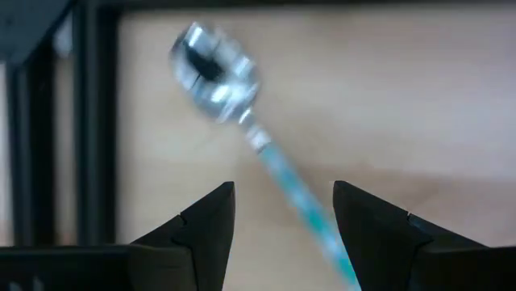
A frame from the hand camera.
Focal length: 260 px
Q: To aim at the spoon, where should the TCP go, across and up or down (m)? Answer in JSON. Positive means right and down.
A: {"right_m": -0.039, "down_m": -0.047}
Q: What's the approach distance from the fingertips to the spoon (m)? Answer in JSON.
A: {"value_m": 0.072}
